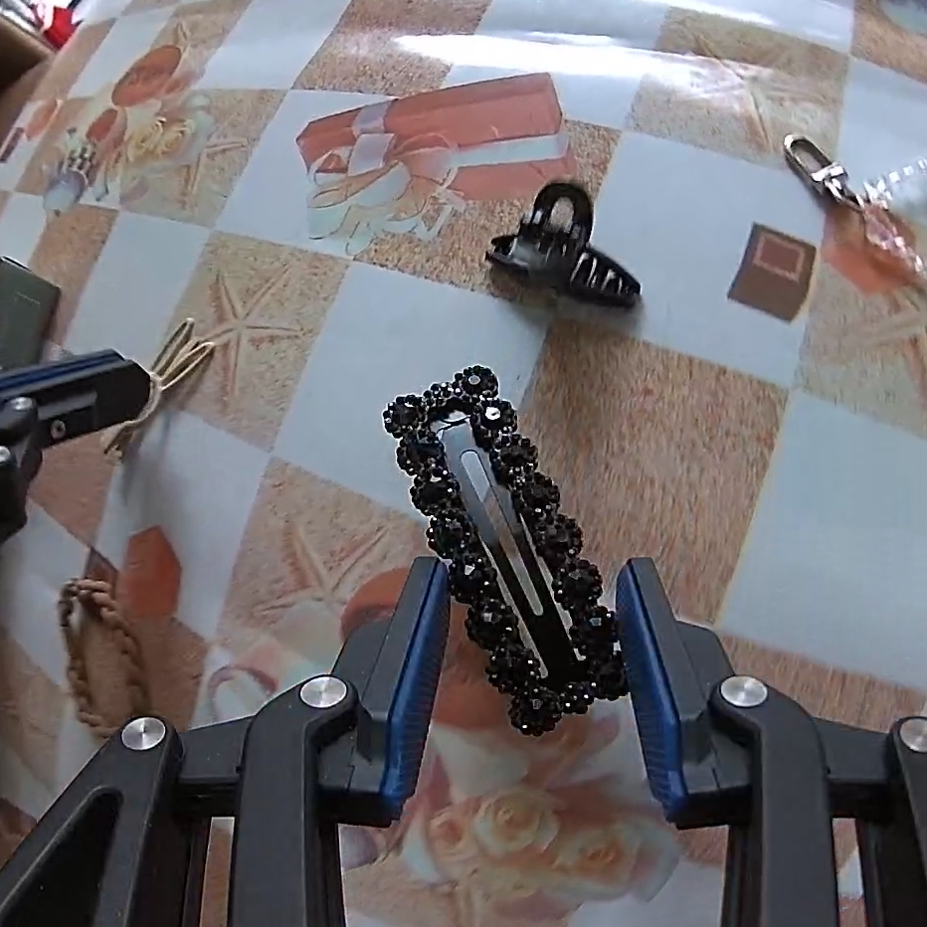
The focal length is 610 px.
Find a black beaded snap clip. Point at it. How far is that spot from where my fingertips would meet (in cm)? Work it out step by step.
Where the fingertips would meet: pixel (535, 593), depth ≈ 12.9 cm
Black beaded snap clip: pixel (498, 533), depth ≈ 12.6 cm
Forward = object depth - fingertip depth = 12.6 - 12.9 = -0.3 cm
Right of the fingertips ≈ -0.8 cm
Down from the fingertips ≈ -1.4 cm
Total distance = √(forward² + right² + down²) = √((-0.3)² + (-0.8)² + (-1.4)²) = 1.6 cm
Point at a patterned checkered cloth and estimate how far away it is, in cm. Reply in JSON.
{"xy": [416, 12], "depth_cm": 19.9}
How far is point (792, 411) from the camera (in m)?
0.149
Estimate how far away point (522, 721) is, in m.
0.121
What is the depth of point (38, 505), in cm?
19.3
